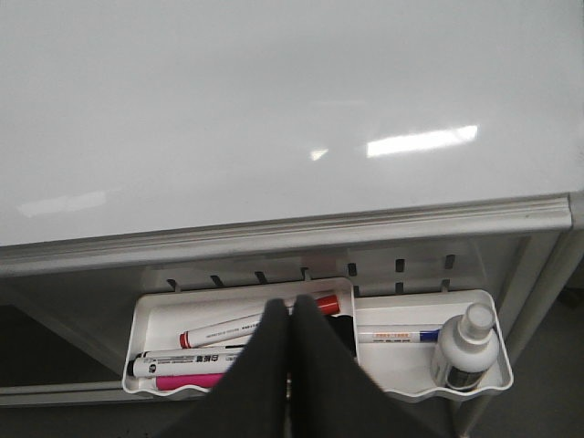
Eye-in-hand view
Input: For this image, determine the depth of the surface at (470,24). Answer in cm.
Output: About 22.6 cm
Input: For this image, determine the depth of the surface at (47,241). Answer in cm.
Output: About 27.8 cm
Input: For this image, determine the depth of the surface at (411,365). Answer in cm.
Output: About 38.7 cm
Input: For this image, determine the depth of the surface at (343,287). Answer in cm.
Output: About 39.4 cm
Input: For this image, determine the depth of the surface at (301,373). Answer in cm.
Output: About 8.6 cm
